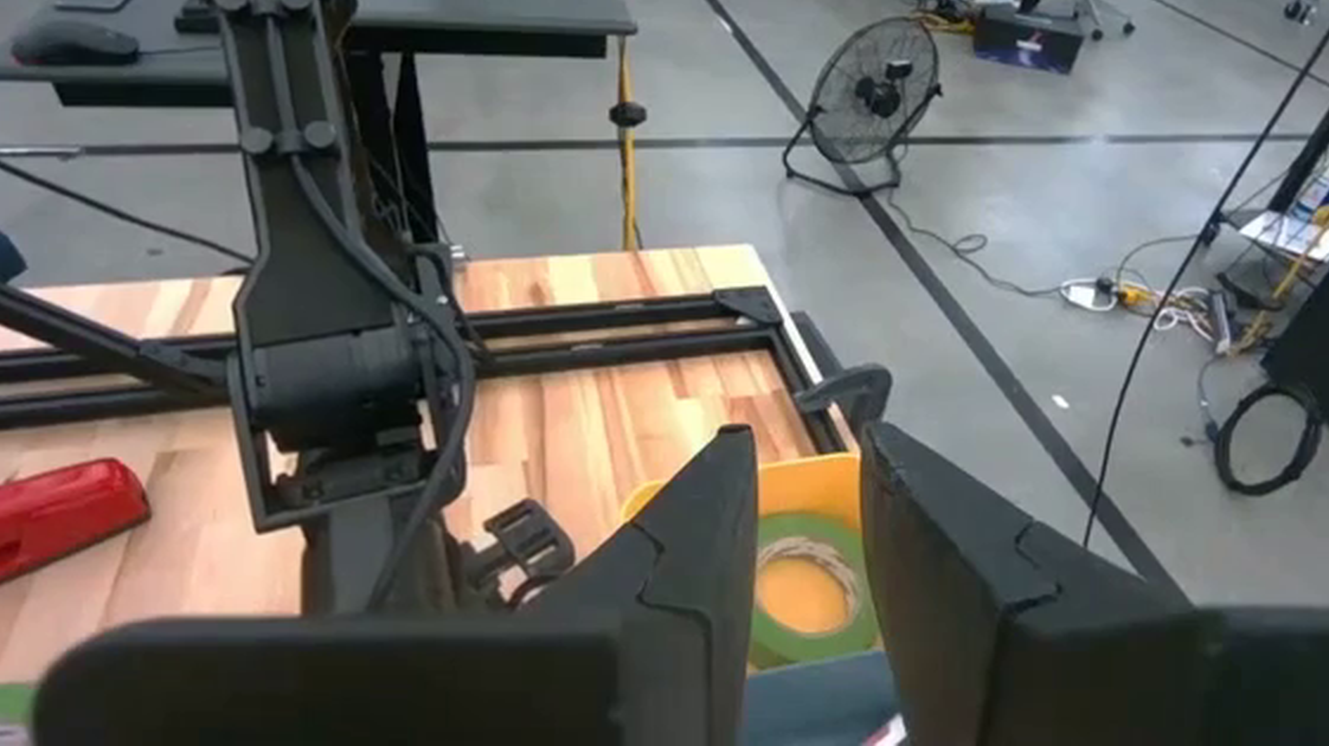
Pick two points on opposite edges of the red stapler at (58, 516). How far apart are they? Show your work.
Actual size ≈ 5.6 cm
Edge pixels: (41, 475), (73, 552)
Size in pixels = √((73 - 41)² + (552 - 475)²) = 83 px
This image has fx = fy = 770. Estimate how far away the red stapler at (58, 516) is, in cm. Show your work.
Distance = focal length × actual size / size in pixels = 770 × 5.6 / 83 = 52.0 cm
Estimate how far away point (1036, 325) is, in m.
2.343
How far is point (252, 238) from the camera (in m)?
2.186
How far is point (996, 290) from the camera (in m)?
2.467
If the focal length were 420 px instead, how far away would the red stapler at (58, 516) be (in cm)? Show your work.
Distance = focal length × actual size / size in pixels = 420 × 5.6 / 83 = 28.3 cm
